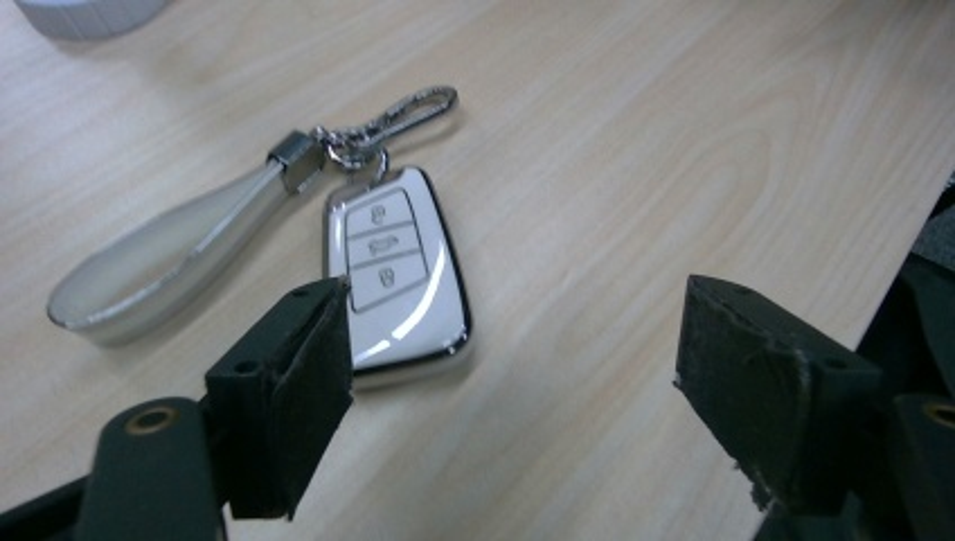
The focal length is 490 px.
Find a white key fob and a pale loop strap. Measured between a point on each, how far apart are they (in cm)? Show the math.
White key fob: pixel (388, 249), depth ≈ 14.4 cm
Pale loop strap: pixel (138, 280), depth ≈ 14.0 cm
Difference in the image plane ≈ 7.2 cm
Depth difference = 14.4 - 14.0 = 0.4 cm
Total distance = sqrt(difference in the image plane^2 + depth difference^2) = sqrt(7.2^2 + 0.4^2) = 7.2 cm
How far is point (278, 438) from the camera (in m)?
0.066
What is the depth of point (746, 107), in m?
0.200
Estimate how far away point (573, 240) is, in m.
0.166
